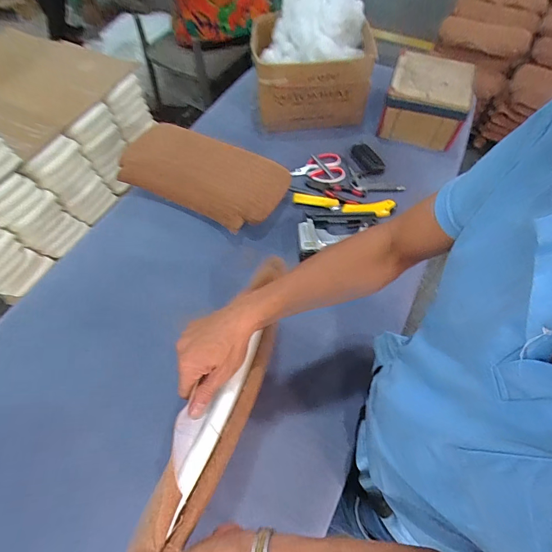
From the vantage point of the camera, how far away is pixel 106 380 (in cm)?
65.0

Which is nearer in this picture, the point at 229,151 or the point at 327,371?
the point at 327,371

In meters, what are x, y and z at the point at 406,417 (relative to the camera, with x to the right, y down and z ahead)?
(0.137, 0.148, 0.333)

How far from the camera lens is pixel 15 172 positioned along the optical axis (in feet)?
3.93

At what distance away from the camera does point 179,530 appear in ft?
1.05

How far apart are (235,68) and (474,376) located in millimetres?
2111

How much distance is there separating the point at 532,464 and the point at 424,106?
0.83 metres

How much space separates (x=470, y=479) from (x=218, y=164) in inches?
29.38

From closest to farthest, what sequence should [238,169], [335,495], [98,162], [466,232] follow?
[466,232], [335,495], [238,169], [98,162]

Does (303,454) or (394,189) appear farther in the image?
(394,189)

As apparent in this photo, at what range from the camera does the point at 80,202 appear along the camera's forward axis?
1482 millimetres

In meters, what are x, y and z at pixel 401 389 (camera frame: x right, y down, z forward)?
(0.143, 0.130, 0.364)

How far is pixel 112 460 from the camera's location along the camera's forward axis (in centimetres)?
56.6

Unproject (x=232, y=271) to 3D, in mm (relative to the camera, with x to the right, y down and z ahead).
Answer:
(-101, -11, 739)

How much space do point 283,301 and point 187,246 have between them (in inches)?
16.93

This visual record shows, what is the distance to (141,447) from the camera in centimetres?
56.6

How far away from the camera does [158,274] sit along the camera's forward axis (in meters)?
0.72

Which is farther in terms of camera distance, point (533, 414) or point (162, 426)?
point (162, 426)

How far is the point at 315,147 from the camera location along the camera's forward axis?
88.5 cm

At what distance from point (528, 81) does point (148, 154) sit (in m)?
1.85

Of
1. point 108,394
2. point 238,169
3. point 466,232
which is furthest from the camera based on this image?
point 238,169

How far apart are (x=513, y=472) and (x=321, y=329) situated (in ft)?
1.51

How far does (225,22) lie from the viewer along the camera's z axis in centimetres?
155.3
